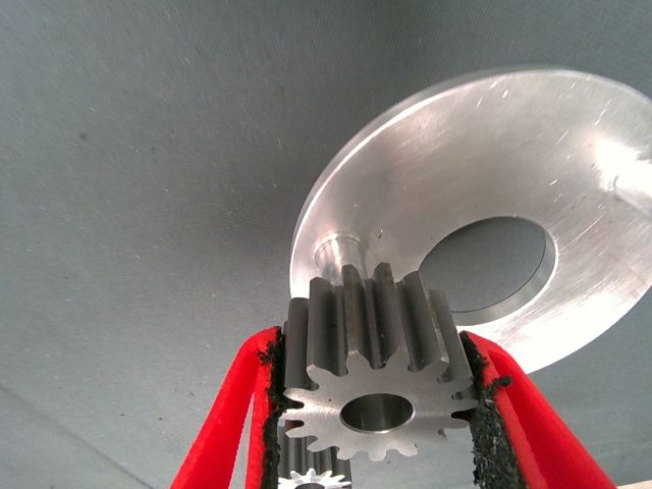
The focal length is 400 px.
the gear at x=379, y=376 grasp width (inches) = 1.4
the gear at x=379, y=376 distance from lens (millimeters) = 75
